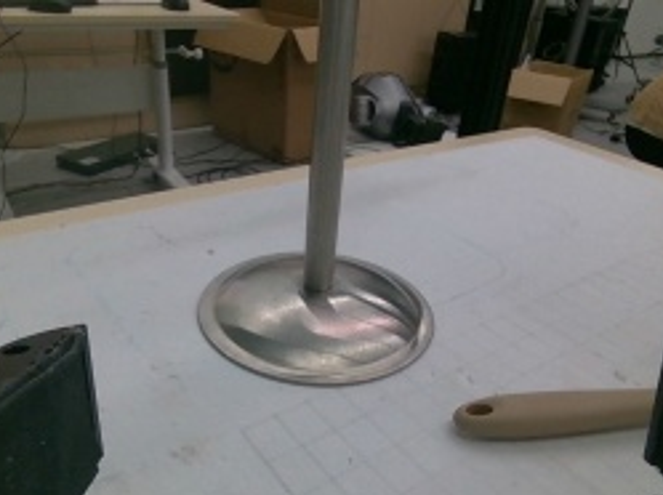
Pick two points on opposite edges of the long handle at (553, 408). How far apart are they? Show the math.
Actual size ≈ 2.1 cm
Edges: (553, 392), (554, 434)
Apparent size = sqrt((554 - 553)^2 + (434 - 392)^2) = 42 px
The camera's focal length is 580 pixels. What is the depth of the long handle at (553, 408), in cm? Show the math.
Depth = focal length * actual size / apparent size = 580 * 2.1 / 42 = 29.0 cm
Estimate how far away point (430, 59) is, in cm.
314.5
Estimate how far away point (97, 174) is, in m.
2.142
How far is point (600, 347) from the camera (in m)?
0.363
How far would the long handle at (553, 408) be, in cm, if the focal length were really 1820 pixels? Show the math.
Depth = focal length * actual size / apparent size = 1820 * 2.1 / 42 = 91.0 cm
